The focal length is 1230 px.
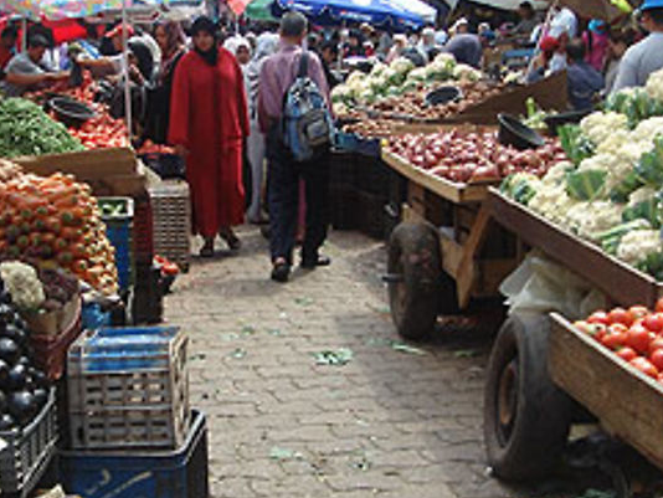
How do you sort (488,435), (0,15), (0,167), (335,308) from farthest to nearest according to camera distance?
(0,15) → (335,308) → (0,167) → (488,435)

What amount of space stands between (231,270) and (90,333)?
6.28 meters

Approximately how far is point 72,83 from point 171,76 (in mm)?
1761

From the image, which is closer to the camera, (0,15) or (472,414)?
(472,414)

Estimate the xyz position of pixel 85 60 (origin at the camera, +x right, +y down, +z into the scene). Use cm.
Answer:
(-365, -280, 1814)

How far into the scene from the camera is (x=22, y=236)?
6698 millimetres

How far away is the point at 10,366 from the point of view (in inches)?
186

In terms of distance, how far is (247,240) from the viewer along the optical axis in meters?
13.7

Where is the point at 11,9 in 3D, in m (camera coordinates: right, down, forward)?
(-3.16, -2.37, 12.05)

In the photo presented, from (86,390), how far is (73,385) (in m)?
0.06

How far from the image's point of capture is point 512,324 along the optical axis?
624 centimetres

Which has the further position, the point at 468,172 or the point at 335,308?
the point at 335,308

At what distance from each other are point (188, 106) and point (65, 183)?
452 centimetres

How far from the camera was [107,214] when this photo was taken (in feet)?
27.5

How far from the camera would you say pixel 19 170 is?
790 centimetres

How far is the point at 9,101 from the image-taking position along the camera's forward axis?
9.89m

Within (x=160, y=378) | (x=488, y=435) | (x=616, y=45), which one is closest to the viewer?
(x=160, y=378)

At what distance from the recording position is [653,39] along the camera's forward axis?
9.05 metres

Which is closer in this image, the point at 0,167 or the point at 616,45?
the point at 0,167

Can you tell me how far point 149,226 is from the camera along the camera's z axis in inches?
373

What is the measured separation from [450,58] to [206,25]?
7.28m

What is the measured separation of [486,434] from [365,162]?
780cm

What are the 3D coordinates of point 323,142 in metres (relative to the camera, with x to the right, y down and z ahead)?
(-0.07, -0.93, 10.76)
